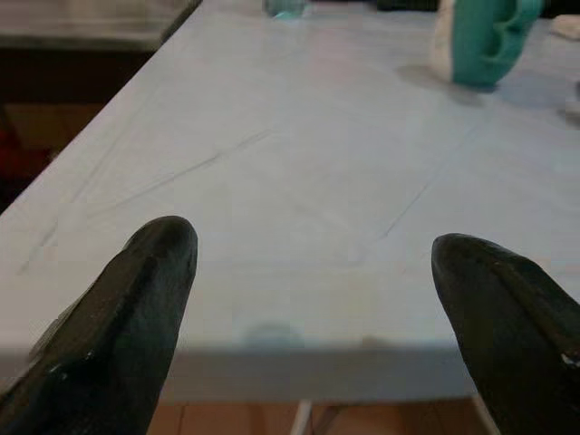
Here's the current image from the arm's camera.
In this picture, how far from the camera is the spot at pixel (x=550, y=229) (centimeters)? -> 18.6 centimeters
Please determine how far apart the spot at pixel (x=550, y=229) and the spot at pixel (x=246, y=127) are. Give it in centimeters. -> 19.5 centimeters
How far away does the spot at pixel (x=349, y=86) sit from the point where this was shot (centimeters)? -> 34.0 centimeters
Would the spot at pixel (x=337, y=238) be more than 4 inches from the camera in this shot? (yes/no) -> yes
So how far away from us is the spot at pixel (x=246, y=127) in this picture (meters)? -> 0.263 meters
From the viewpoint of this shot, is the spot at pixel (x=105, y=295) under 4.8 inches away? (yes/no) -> yes
